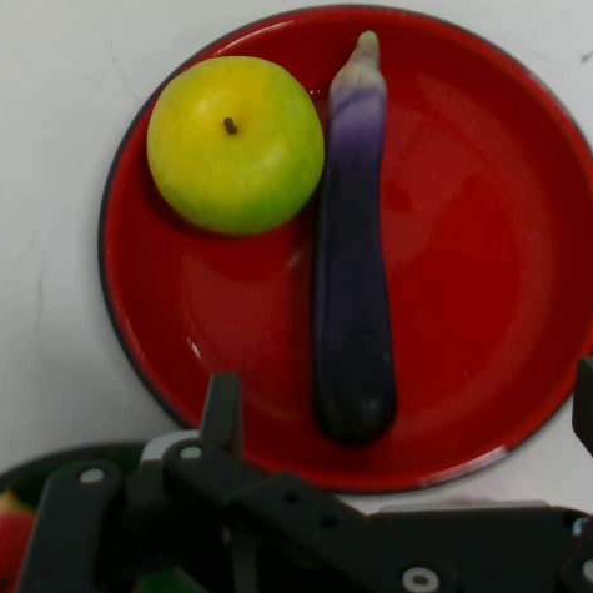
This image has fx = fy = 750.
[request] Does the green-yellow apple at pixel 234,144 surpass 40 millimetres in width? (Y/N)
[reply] Y
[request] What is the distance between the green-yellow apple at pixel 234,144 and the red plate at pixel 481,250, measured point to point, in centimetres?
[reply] approx. 13.6 centimetres
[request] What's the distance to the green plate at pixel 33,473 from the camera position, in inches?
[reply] approx. 12.1 inches
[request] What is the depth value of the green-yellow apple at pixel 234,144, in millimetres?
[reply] approx. 319 millimetres
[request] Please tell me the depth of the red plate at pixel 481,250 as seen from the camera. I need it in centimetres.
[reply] approx. 37.2 centimetres
